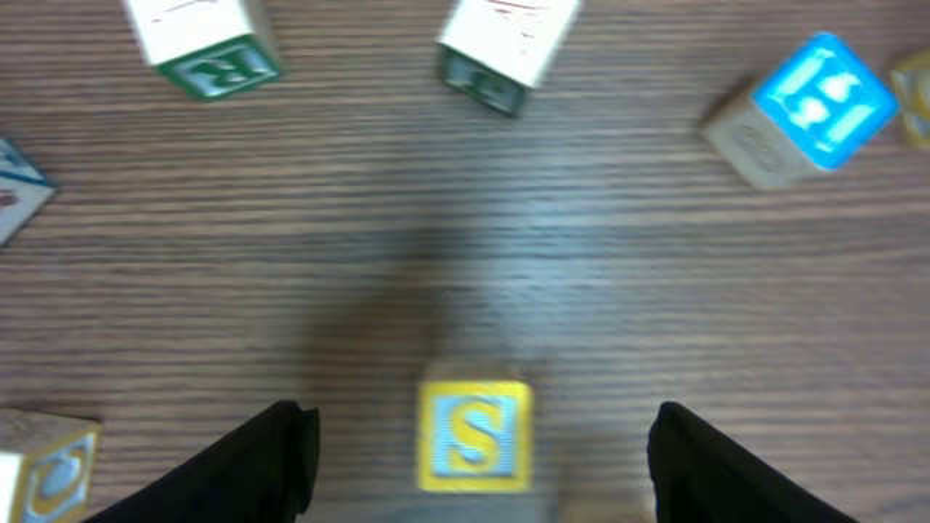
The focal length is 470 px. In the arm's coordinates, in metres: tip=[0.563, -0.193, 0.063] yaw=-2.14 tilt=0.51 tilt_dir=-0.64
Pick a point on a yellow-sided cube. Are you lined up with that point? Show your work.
Yellow-sided cube: at (475, 398)
Spot straight below the gripper: (457, 393)
Error right in the image ~ 0.006 m
Error up in the image ~ -0.001 m
Image right, in the arm's axes = (cos(yaw), sin(yaw)) = (cos(-2.14), sin(-2.14)) = (-0.539, -0.842)
Image up, in the arm's axes = (-sin(yaw), cos(yaw)) = (0.842, -0.539)
Move = error right * image right + error up * image up = 0.006 * (-0.539, -0.842) + (-0.001) * (0.842, -0.539) = (-0.004, -0.005) m
New position = tip + move = (0.563, -0.193) + (-0.004, -0.005) = (0.559, -0.198) m
Distance to move = sqrt((-0.004)**2 + (-0.005)**2) = 0.006 m
Lined up (within 0.02 m)? 0.006 < 0.02, so yes
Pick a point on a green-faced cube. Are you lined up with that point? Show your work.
Green-faced cube: at (502, 35)
Spot straight below the gripper: (457, 393)
Error right in the image ~ 0.011 m
Error up in the image ~ 0.100 m
Image right, in the arm's axes = (cos(yaw), sin(yaw)) = (cos(-2.14), sin(-2.14)) = (-0.539, -0.842)
Image up, in the arm's axes = (-sin(yaw), cos(yaw)) = (0.842, -0.539)
Move = error right * image right + error up * image up = 0.011 * (-0.539, -0.842) + 0.100 * (0.842, -0.539) = (0.078, -0.063) m
New position = tip + move = (0.563, -0.193) + (0.078, -0.063) = (0.641, -0.256) m
Distance to move = sqrt(0.078**2 + (-0.063)**2) = 0.100 m
Lined up (within 0.02 m)? 0.100 >= 0.02, so no
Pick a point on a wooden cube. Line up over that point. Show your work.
Wooden cube: at (789, 131)
Spot straight below the gripper: (457, 393)
Error right in the image ~ 0.095 m
Error up in the image ~ 0.074 m
Image right, in the arm's axes = (cos(yaw), sin(yaw)) = (cos(-2.14), sin(-2.14)) = (-0.539, -0.842)
Image up, in the arm's axes = (-sin(yaw), cos(yaw)) = (0.842, -0.539)
Move = error right * image right + error up * image up = 0.095 * (-0.539, -0.842) + 0.074 * (0.842, -0.539) = (0.011, -0.120) m
New position = tip + move = (0.563, -0.193) + (0.011, -0.120) = (0.574, -0.313) m
Distance to move = sqrt(0.011**2 + (-0.120)**2) = 0.121 m
Lined up before moving (within 0.02 m)? 0.121 >= 0.02, so no
